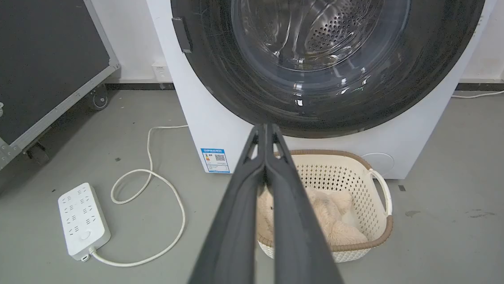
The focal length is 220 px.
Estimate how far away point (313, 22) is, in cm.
43.2
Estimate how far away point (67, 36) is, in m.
0.833
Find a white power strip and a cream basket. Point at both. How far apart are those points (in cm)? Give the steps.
White power strip: at (86, 229), depth ≈ 57.0 cm
Cream basket: at (333, 170), depth ≈ 58.2 cm
Difference across the image ≈ 68.9 cm
Depth difference = 58.2 − 57.0 = 1.2 cm
Distance = √(difference across the image² + depth difference²) = √(68.9² + 1.2²) = 68.9 cm
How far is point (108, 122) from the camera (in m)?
0.994
